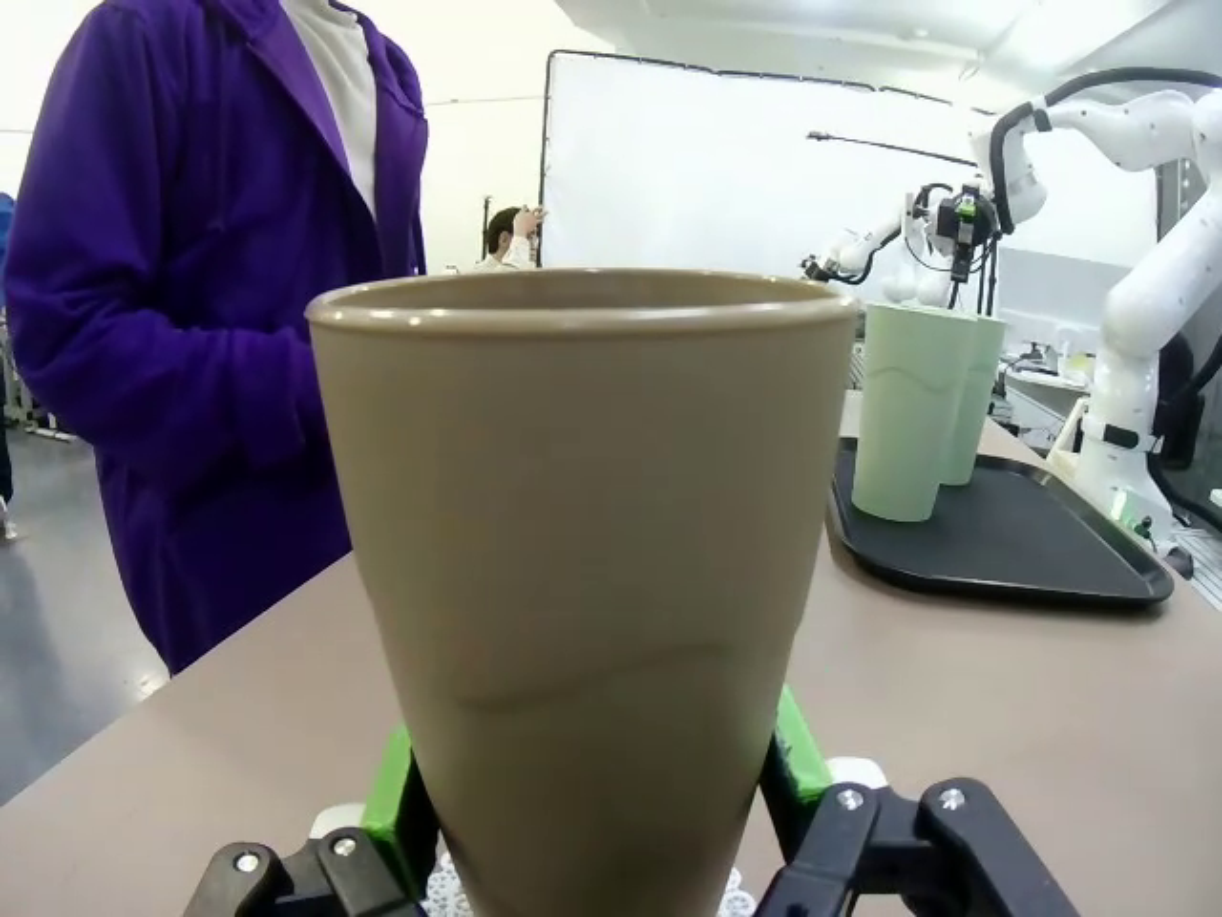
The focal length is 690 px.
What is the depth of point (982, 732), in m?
0.242
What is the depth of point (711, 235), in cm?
324.9
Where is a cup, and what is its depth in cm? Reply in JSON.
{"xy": [583, 554], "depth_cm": 6.8}
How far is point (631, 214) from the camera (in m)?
3.277
